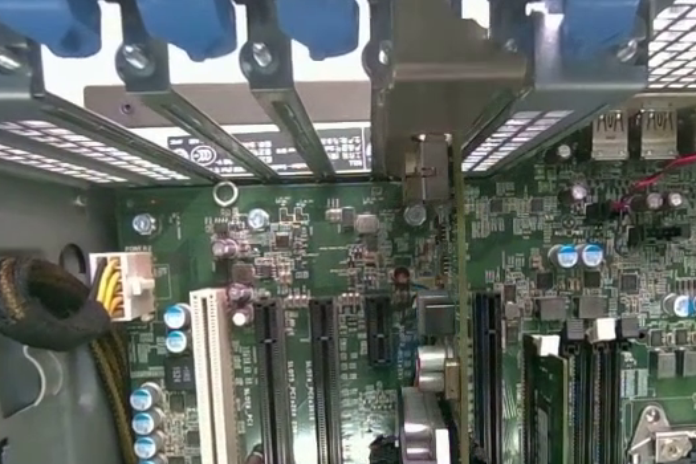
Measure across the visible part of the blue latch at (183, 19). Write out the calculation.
True size ≈ 1.3 cm
Edge pixels: (142, 19), (235, 19)
Size in the image = 235 - 142 = 93 px
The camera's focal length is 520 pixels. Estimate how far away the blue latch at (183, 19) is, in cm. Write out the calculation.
Depth = focal length · true size / size in the image = 520 · 1.3 / 93 = 7.3 cm
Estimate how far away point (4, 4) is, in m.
0.072
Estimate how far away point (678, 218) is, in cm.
20.0
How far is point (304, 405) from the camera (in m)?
0.198
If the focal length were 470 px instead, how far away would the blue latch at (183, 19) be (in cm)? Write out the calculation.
Depth = focal length · true size / size in the image = 470 · 1.3 / 93 = 6.6 cm
